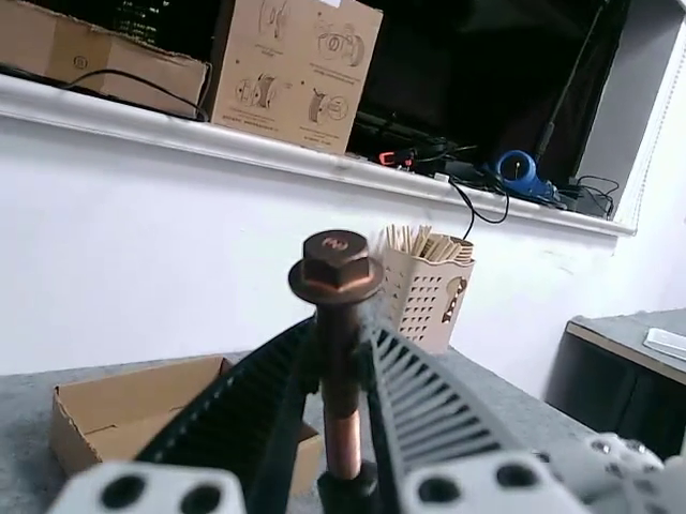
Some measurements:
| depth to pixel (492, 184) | 90.8 cm |
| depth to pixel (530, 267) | 102.4 cm |
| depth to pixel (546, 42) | 99.6 cm |
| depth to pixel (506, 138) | 102.1 cm |
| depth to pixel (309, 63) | 56.0 cm |
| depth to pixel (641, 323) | 142.4 cm |
